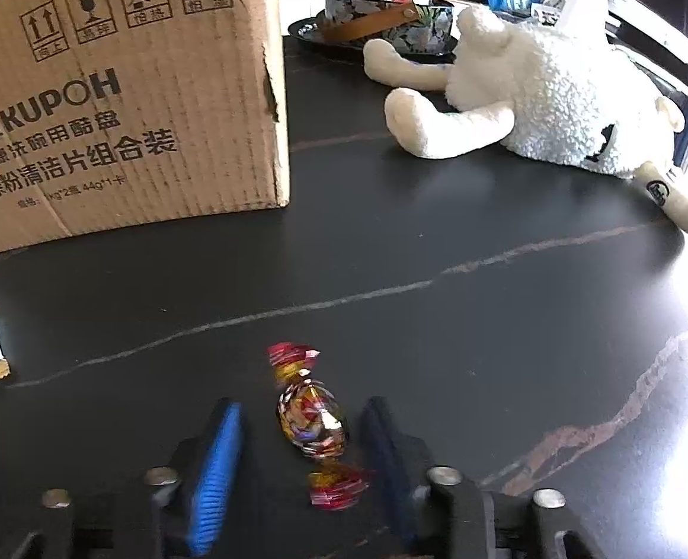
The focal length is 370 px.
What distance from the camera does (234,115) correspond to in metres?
0.135

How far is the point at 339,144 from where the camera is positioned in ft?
0.756

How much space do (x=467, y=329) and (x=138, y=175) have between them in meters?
0.166

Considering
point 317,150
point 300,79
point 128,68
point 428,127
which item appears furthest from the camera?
point 300,79

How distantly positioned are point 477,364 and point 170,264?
0.484ft

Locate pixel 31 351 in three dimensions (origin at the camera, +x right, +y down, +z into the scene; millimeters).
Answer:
(-152, 32, 128)

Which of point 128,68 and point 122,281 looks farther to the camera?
point 122,281

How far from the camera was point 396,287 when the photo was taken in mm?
163

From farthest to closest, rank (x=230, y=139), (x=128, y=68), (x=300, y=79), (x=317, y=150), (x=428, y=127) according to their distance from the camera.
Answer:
(x=300, y=79)
(x=317, y=150)
(x=428, y=127)
(x=230, y=139)
(x=128, y=68)

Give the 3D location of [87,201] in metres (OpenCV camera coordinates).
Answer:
(-0.130, -0.044, 0.152)

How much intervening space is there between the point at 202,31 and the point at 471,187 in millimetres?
172

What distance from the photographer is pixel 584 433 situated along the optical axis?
12.4 centimetres

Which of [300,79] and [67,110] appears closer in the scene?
[67,110]

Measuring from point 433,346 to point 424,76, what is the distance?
9.89 inches

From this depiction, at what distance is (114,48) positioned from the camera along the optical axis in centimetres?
9.6

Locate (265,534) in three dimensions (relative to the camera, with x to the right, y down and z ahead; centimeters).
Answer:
(-2.4, 8.5, 9.8)

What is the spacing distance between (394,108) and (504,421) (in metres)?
0.182

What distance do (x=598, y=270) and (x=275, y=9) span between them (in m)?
0.214

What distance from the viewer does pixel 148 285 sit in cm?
15.5

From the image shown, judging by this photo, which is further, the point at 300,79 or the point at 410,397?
the point at 300,79

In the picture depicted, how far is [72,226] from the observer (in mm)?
163

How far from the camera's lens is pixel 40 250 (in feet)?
0.543

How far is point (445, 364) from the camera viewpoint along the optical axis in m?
0.142
